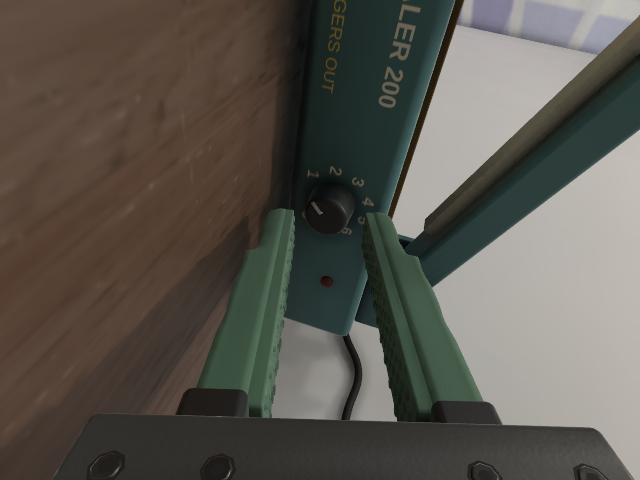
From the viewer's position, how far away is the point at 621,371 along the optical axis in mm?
338

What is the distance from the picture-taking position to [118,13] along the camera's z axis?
6.8cm

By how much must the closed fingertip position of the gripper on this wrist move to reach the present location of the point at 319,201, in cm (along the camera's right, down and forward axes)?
(-0.4, -1.3, 0.8)

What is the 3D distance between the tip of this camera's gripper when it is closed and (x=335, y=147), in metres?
0.04

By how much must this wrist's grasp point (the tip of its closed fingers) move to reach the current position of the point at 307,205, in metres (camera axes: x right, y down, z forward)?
(-0.010, -0.011, 0.012)

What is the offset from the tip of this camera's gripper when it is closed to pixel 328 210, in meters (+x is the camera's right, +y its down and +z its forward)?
(0.000, -0.009, 0.010)

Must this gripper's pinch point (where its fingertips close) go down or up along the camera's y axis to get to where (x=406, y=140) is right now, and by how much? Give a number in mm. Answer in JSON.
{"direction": "up", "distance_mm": 38}

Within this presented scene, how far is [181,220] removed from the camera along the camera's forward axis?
111mm

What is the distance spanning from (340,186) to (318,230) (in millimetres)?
24

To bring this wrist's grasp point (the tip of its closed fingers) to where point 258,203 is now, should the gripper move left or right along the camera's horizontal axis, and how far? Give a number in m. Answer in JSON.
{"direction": "left", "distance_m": 0.032}

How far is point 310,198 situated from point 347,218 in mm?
20

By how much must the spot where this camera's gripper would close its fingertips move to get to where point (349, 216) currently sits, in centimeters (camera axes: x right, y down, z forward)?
(1.0, -0.6, 1.5)

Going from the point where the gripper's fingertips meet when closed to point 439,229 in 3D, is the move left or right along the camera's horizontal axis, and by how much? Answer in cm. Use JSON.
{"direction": "right", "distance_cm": 6.6}

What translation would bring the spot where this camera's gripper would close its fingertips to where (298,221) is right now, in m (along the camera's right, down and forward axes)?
(-0.015, -0.005, 0.038)

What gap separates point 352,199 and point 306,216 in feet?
0.08

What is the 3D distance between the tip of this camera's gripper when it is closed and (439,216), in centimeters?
8.2

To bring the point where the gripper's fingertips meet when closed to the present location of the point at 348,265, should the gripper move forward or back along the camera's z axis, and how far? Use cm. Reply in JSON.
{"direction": "forward", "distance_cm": 4.7}

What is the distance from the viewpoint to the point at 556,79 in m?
1.00

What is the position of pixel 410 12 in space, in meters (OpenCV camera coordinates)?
(0.032, -0.080, 0.135)

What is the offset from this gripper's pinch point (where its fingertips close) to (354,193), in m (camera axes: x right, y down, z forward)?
(0.013, -0.017, 0.018)
